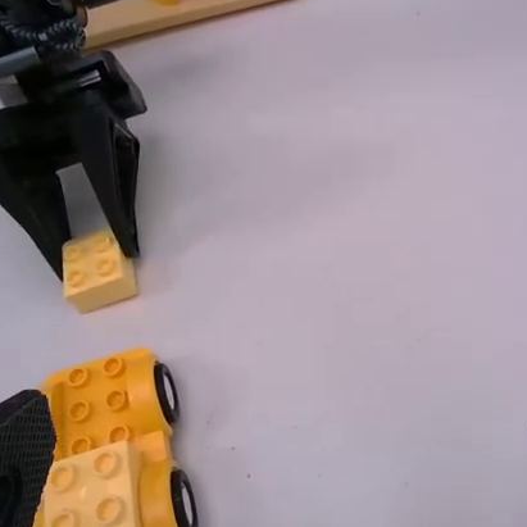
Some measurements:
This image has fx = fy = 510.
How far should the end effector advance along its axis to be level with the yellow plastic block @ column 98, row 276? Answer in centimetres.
Roughly 15.6cm ahead of the tips.
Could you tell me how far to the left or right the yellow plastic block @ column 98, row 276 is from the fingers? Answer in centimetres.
Estimate: 10.1cm to the left.
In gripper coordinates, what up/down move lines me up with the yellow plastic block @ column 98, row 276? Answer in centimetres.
It's 6.3cm down.
